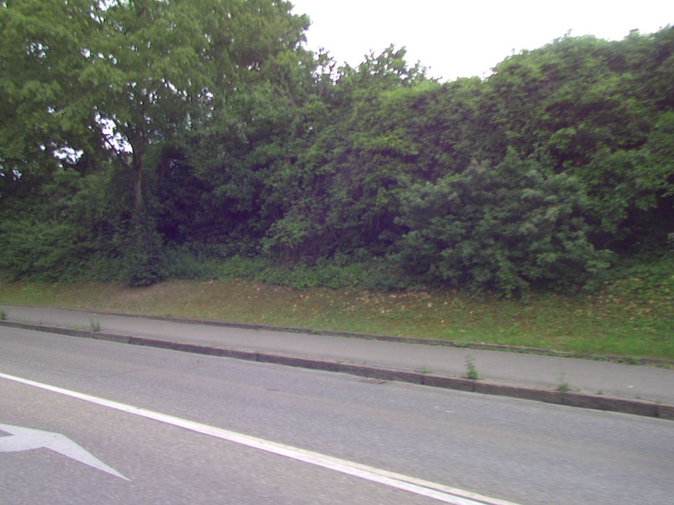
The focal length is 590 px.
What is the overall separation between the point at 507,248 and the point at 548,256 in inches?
44.1

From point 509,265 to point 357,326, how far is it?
321cm

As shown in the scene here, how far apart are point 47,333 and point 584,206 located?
11878mm

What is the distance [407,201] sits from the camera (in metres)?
12.7

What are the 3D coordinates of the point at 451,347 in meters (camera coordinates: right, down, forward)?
(1.94, 1.58, 10.35)

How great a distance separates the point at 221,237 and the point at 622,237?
38.4 ft

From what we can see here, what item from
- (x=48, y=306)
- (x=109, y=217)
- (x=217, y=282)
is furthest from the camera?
(x=109, y=217)

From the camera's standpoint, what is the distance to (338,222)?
48.5 ft

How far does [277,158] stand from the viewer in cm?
1705

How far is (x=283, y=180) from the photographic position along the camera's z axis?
16.7 metres

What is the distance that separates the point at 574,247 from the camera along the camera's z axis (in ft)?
36.1

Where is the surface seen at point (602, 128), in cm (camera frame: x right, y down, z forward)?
(474, -217, 1113)

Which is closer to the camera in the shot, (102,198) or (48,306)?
(48,306)

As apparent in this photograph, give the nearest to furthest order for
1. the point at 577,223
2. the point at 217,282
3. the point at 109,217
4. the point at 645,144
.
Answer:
the point at 577,223 → the point at 645,144 → the point at 217,282 → the point at 109,217

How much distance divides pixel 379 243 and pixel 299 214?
260 cm

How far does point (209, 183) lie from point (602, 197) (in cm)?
1163

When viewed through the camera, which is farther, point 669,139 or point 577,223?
point 577,223

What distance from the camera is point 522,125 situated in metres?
12.5

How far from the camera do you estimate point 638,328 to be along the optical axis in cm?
1007

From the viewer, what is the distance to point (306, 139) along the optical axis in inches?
661

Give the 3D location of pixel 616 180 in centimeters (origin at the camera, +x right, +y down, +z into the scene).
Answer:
(499, -127, 1114)

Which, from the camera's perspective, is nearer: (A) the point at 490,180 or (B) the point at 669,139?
(B) the point at 669,139

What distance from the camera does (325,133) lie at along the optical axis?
1596cm
